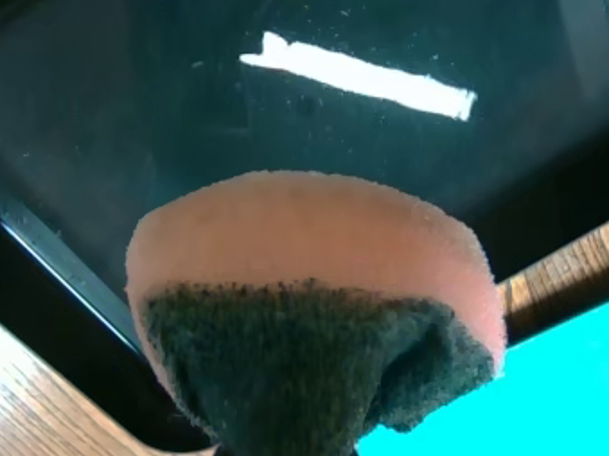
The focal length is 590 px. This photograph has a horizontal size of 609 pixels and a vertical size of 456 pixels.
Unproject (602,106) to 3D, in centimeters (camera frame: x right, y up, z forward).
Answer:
(12.2, 5.0, 24.2)

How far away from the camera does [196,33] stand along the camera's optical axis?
0.671 feet

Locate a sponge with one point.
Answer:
(318,297)

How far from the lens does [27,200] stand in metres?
0.223

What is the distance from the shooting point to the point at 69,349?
22.9 cm

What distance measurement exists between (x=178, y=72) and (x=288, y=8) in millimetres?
45

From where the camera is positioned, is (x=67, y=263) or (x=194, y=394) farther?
(x=67, y=263)

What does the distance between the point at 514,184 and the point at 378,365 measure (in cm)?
20.3

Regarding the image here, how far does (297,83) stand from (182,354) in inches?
6.50

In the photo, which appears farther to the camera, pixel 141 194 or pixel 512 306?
pixel 512 306

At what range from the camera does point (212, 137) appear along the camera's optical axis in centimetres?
22.4

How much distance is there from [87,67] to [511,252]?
0.177 meters

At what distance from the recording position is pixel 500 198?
256 millimetres

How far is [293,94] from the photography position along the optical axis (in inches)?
8.71

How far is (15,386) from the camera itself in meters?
0.270

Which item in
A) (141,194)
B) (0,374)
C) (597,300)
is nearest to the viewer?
(141,194)

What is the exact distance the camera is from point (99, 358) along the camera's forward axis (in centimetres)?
24.2

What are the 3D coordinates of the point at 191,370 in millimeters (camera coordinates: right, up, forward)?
(-14, -17, 70)
